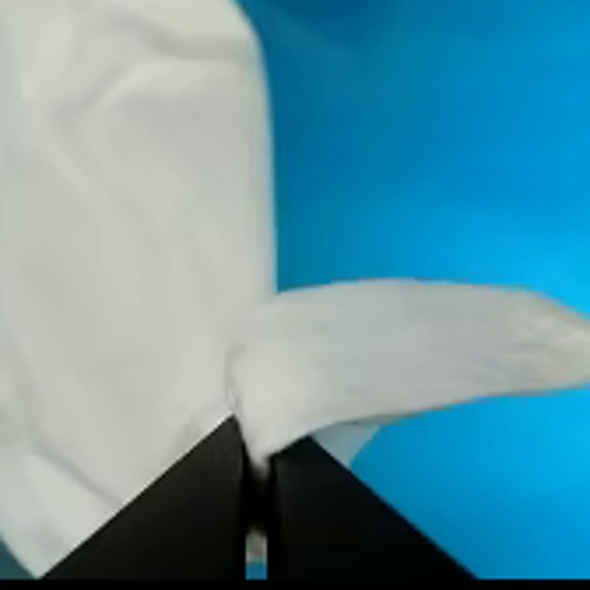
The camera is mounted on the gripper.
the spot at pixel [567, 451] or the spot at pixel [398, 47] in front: The spot at pixel [567, 451].
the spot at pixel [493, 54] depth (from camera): 36.1 cm.
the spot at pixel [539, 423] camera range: 33.2 cm.
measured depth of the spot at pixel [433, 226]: 36.9 cm.
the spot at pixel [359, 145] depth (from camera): 39.6 cm.
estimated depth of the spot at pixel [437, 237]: 36.7 cm.
